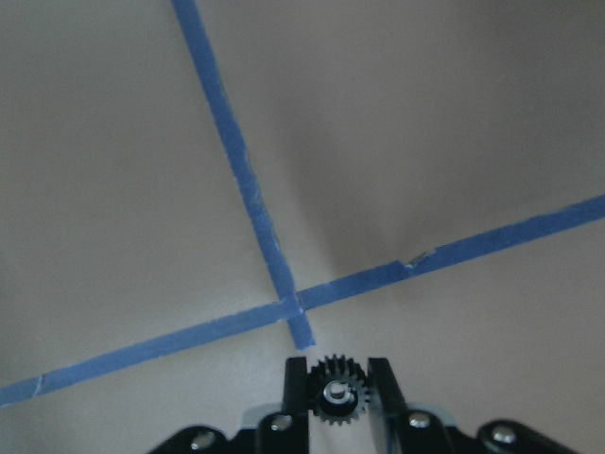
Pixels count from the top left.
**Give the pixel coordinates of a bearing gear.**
(336, 398)

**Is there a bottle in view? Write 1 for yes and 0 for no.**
0

